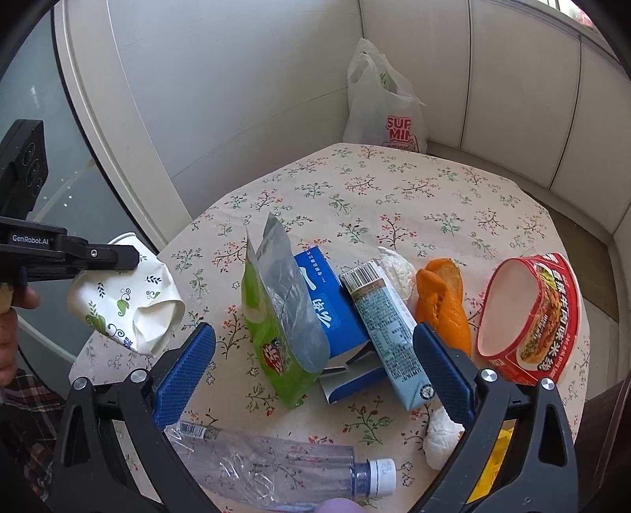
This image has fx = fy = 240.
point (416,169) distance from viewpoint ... 37 centimeters
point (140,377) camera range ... 6 centimeters
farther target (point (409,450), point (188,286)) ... point (188,286)
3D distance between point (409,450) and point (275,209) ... 33 centimeters
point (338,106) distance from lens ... 70 centimeters
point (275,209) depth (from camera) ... 35 centimeters
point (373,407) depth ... 17 centimeters
